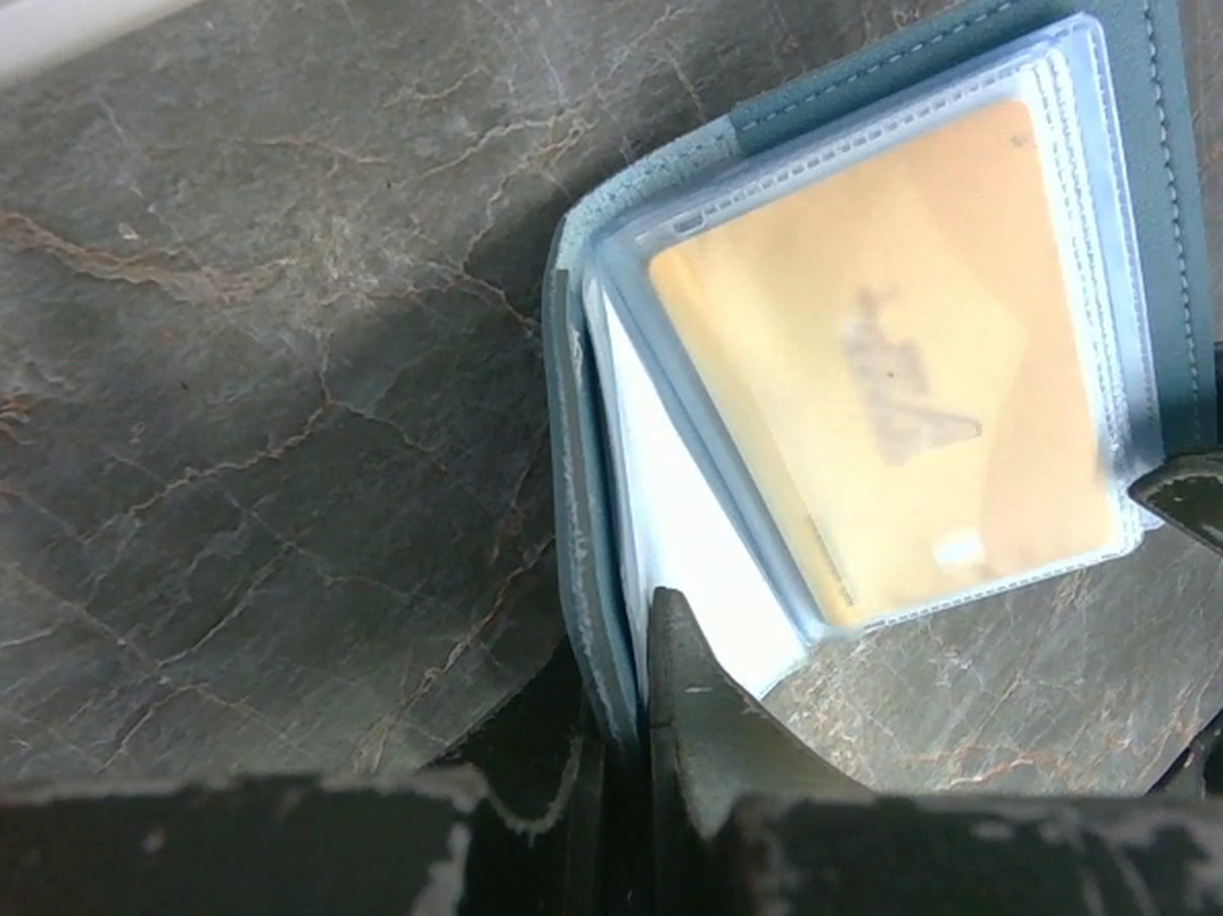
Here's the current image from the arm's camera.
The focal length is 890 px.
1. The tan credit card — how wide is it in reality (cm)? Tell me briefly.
The width of the tan credit card is 5.3 centimeters.
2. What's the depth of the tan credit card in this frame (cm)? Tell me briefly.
From the lens, the tan credit card is about 13.0 centimeters away.
